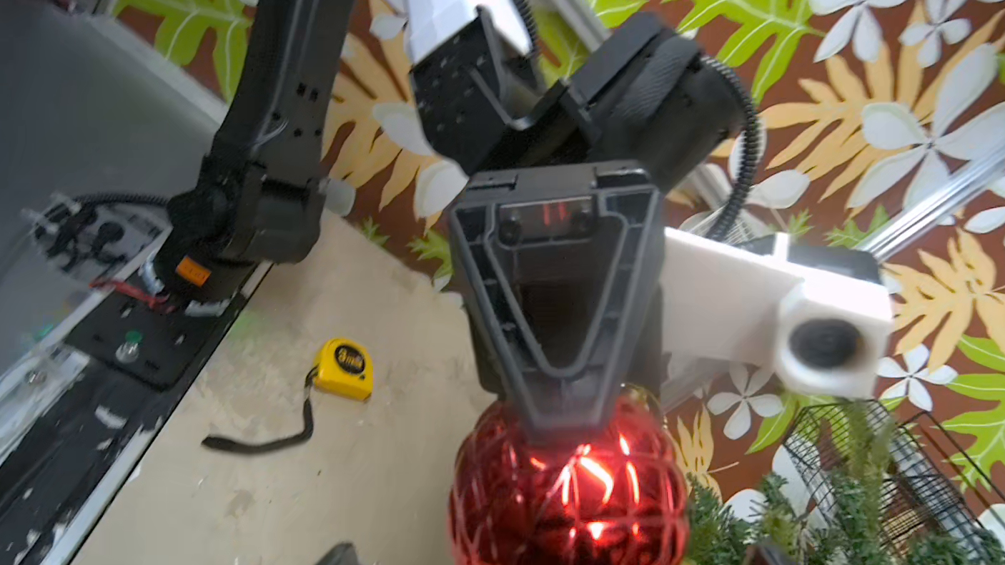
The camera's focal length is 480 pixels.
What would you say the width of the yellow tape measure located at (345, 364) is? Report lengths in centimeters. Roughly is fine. 6
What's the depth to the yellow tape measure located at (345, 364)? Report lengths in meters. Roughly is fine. 0.49
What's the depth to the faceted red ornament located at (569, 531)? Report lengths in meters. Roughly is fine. 0.09
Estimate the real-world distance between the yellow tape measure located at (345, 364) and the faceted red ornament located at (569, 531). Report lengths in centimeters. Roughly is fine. 46
